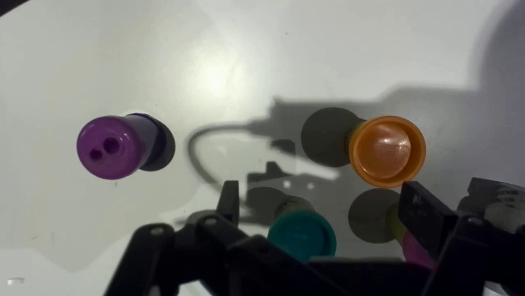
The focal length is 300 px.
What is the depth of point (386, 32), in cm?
24.5
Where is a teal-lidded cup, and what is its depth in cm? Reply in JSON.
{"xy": [301, 233], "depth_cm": 22.3}
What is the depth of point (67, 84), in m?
0.256
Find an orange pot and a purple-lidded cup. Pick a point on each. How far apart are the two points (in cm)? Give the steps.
Orange pot: pixel (387, 147), depth: about 20.9 cm
Purple-lidded cup: pixel (117, 140), depth: about 20.7 cm
Offset across the image: about 18.6 cm
Depth offset = 20.9 - 20.7 = 0.2 cm
Total distance = sqrt(offset across the image^2 + depth offset^2) = sqrt(18.6^2 + 0.2^2) = 18.6 cm
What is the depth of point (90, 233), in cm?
27.6
